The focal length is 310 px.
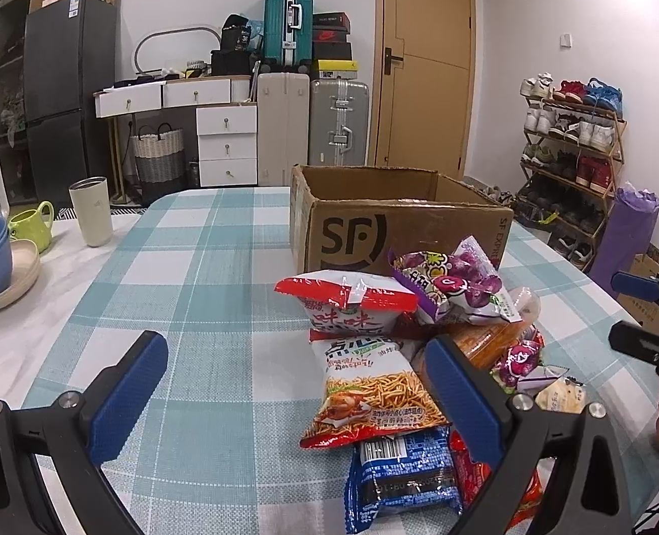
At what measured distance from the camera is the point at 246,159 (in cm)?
192.6

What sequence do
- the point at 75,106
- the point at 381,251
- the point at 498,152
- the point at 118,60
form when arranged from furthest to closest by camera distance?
1. the point at 498,152
2. the point at 118,60
3. the point at 75,106
4. the point at 381,251

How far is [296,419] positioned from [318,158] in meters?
1.951

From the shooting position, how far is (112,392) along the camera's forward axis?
6.3 cm

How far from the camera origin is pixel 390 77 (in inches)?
91.34

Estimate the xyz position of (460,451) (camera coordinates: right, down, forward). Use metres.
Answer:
(0.085, 0.117, 0.159)

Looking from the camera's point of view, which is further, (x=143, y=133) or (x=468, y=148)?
(x=468, y=148)

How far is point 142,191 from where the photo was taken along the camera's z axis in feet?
6.324

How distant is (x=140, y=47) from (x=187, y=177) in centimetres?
127.2

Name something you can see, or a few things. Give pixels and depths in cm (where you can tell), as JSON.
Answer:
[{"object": "noodle-snack bag", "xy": [371, 393], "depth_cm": 17.1}, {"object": "checked tablecloth", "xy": [204, 282], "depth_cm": 34.5}, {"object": "blue packet", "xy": [401, 478]}, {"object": "green mug", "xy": [31, 226], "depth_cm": 47.1}]

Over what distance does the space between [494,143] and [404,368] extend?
10.032 feet

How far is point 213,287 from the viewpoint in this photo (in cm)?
33.8

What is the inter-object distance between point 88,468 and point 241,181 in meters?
2.139

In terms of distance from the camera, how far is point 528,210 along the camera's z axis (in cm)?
142.9

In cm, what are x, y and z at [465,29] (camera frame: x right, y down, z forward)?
(140.9, -224.0, 213.2)

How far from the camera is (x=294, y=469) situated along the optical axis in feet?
0.567

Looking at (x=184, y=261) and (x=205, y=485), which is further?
(x=184, y=261)

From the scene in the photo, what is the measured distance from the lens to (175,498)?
5.36 inches
